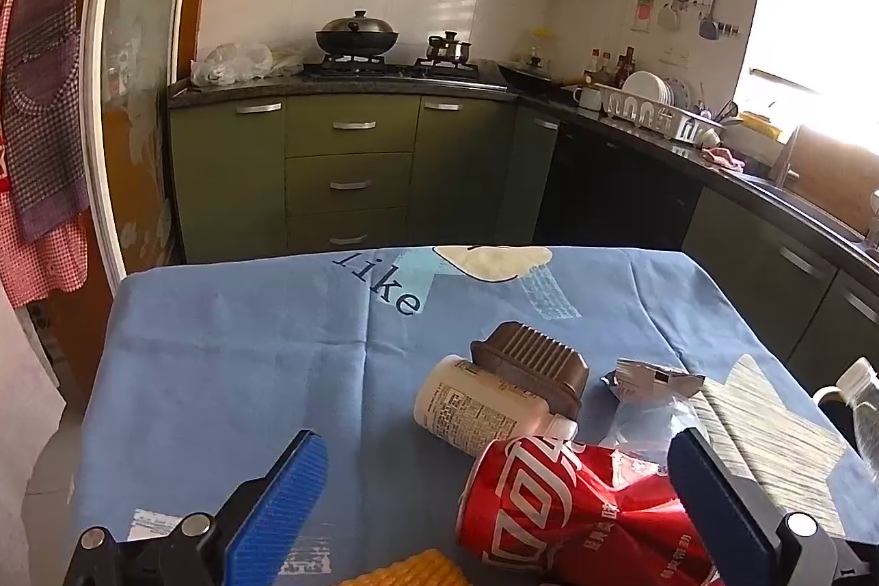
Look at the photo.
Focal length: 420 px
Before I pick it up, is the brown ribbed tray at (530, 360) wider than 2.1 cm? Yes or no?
Yes.

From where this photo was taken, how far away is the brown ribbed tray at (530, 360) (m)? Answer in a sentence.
Measured from the camera, the brown ribbed tray at (530, 360) is 0.221 m away.

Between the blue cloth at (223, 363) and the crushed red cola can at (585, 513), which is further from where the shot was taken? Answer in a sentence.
From the camera's viewpoint, the farther of the crushed red cola can at (585, 513) and the blue cloth at (223, 363) is the blue cloth.

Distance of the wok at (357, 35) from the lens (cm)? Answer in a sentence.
The range from the camera to the wok at (357, 35) is 117.8 cm.

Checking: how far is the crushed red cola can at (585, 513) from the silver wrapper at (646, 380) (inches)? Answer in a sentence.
The direct distance between the crushed red cola can at (585, 513) and the silver wrapper at (646, 380) works out to 5.0 in.

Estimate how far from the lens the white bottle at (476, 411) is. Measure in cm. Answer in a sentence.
Relative to the camera, the white bottle at (476, 411) sits at a depth of 21.4 cm.

